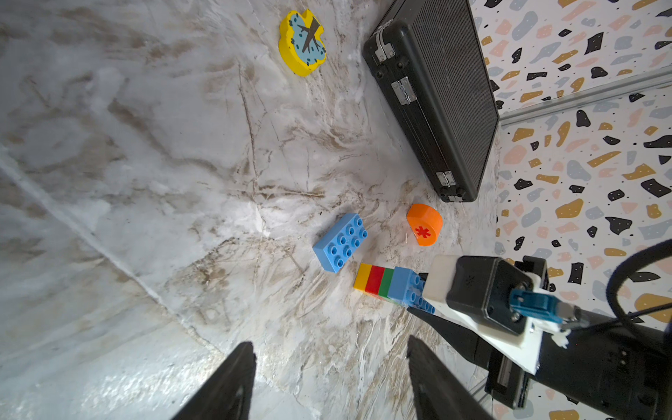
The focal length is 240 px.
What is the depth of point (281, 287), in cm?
23.2
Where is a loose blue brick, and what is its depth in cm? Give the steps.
Location: (340, 242)
Endpoints: (321, 263), (362, 221)
Size in the image = √((362 − 321)² + (263 − 221)²) = 59 px
True size ≈ 6.6 cm
Distance = focal length × true size / size in the image = 240 × 6.6 / 59 = 26.8 cm
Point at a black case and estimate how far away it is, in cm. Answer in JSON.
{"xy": [433, 95], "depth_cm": 30.5}
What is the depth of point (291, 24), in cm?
22.2
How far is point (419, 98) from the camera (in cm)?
30.9
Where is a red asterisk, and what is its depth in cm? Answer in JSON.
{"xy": [424, 232], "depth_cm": 37.9}
